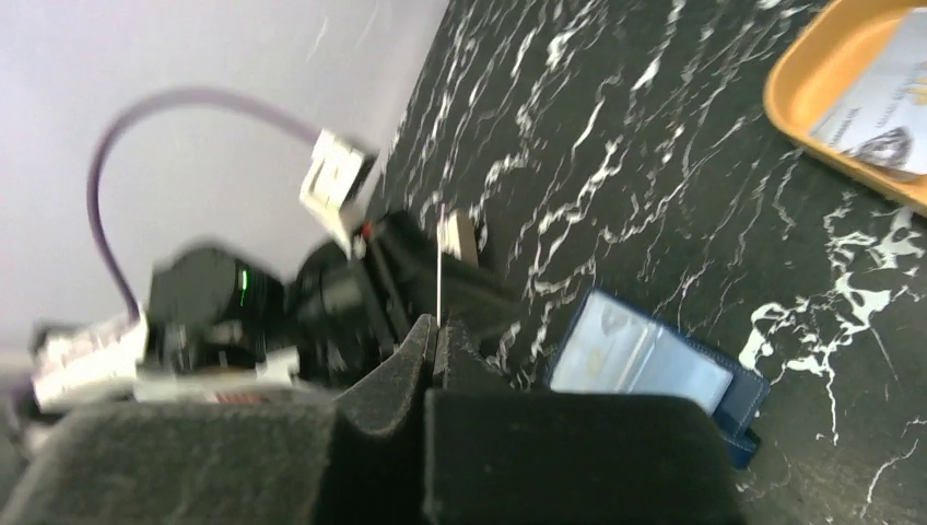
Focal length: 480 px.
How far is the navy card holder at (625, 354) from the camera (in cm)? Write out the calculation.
Real size ~ 15.0 cm
Opposite edges: (566, 335), (749, 422)
Apparent size = sqrt((749 - 566)**2 + (422 - 335)**2) = 203 px
Depth = focal length * real size / apparent size = 480 * 15.0 / 203 = 35.5 cm
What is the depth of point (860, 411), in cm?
27.6
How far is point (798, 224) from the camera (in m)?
0.315
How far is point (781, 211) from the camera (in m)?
0.324
